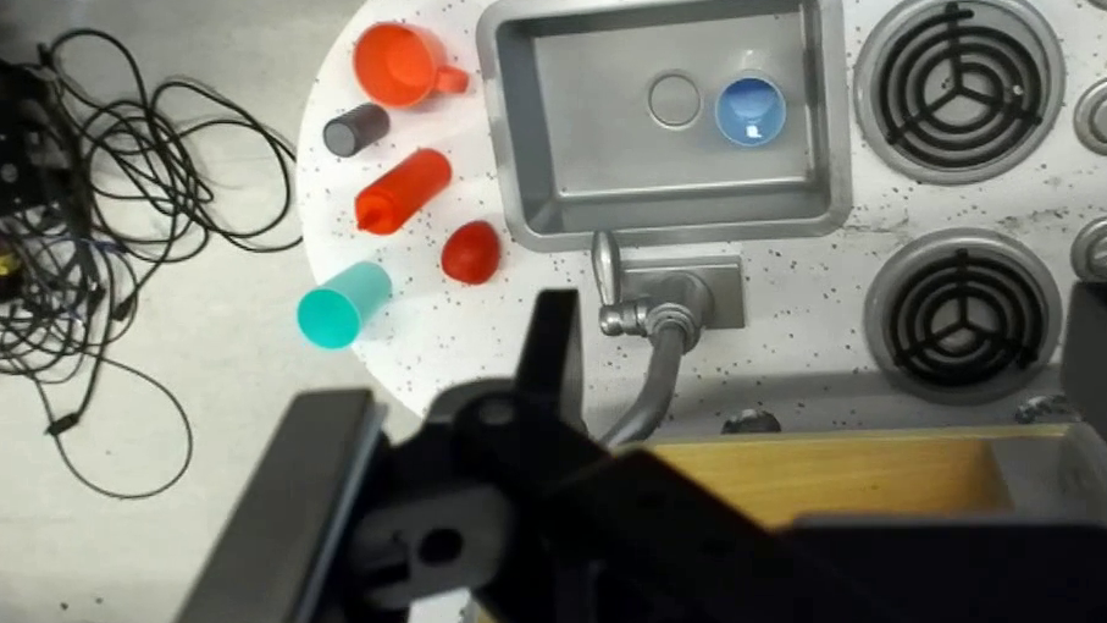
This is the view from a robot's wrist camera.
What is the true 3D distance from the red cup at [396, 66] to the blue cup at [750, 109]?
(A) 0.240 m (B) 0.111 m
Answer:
(A)
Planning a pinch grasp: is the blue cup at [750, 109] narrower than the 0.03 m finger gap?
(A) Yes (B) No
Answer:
(B)
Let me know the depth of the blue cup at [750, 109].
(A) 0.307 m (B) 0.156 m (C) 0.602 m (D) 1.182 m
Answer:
(C)
